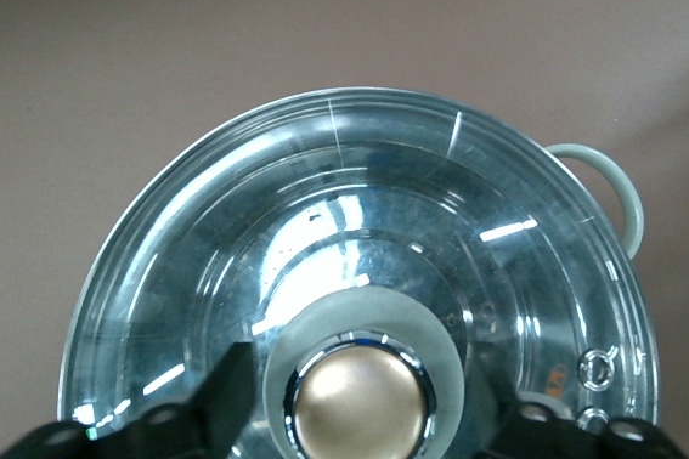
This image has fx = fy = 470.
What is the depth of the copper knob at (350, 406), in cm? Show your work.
Real size ≈ 3.9 cm
Edges: (293, 406), (425, 406)
Size in pixels = 425 - 293 = 132 px
Distance = focal length * real size / size in pixels = 470 * 3.9 / 132 = 13.9 cm
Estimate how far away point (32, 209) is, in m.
0.331
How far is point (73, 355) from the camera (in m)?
0.175
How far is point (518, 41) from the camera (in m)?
0.368
